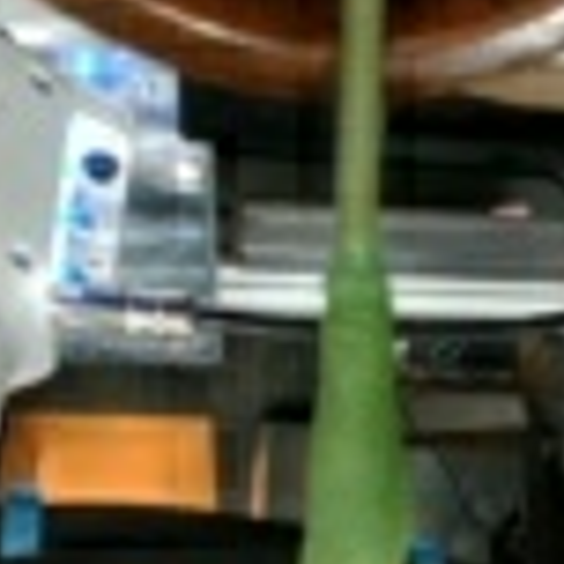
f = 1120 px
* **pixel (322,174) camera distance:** 65.4 inches.
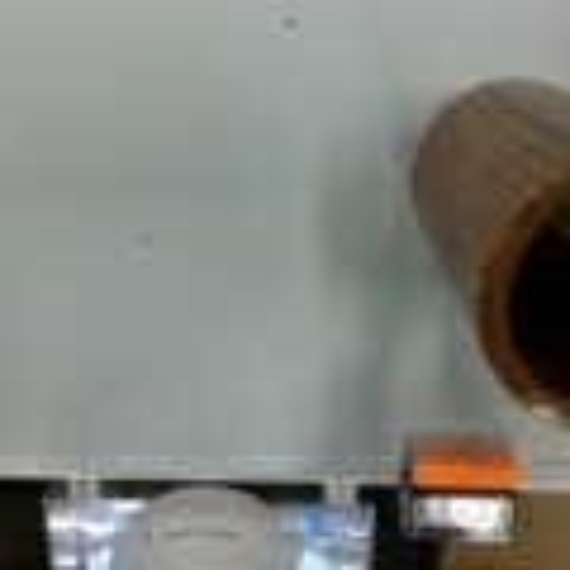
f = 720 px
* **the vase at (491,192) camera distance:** 8.7 inches.
